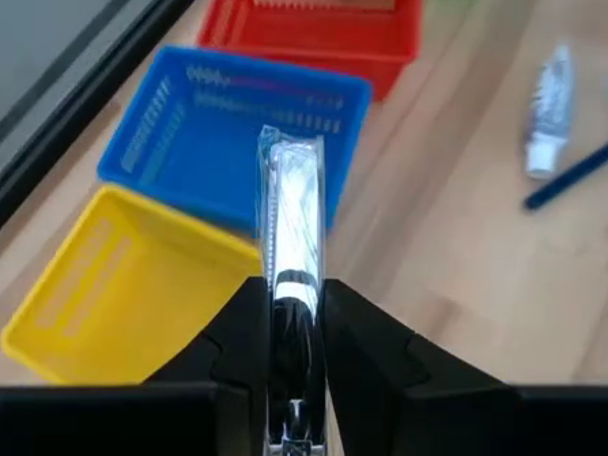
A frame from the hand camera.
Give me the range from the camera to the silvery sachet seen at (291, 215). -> About 10.9 centimeters.
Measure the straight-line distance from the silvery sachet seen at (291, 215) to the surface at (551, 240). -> About 25.4 centimeters.
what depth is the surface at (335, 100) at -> About 29.8 centimeters.
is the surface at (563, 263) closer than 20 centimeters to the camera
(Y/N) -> N.
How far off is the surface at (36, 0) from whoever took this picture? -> About 164.0 centimeters.
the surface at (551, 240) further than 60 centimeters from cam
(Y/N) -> N.
